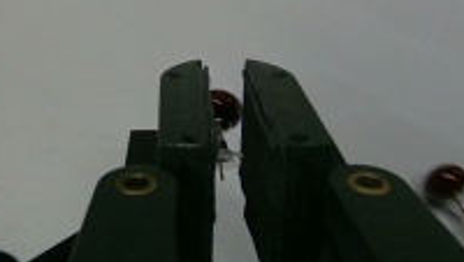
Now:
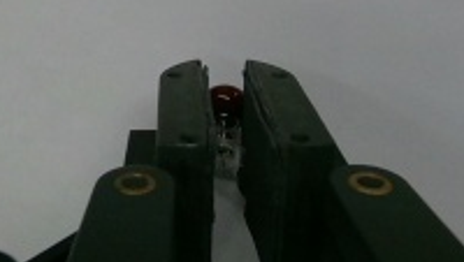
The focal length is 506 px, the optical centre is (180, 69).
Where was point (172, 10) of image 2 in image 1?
[395, 86]
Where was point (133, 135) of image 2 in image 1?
on the gripper
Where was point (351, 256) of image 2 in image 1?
on the gripper
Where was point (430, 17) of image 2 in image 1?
out of view
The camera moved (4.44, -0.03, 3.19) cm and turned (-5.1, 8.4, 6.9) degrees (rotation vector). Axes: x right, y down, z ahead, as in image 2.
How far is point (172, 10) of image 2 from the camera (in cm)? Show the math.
Same point in image 1: (395, 86)
Lens distortion: small
Without the rotation = (395, 86) rotated by (5.1, -8.4, -6.9) degrees = (310, 21)
Disparity in x = 310 - 172 = 138 px
Pixels from centre = 310 - 180 = 130 px
Depth = (focal length · move right - pixels from centre · move ahead) / disparity = (506 · 4.44 - 130 · 3.19) / 138 = (2246.64 - 414.7) / 138 = 1831.94 / 138 = 13.3 cm
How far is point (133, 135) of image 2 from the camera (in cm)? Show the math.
Same point in image 1: it moves with the camera, so can't triangulate
Depth by eye ≈ 8.8 cm
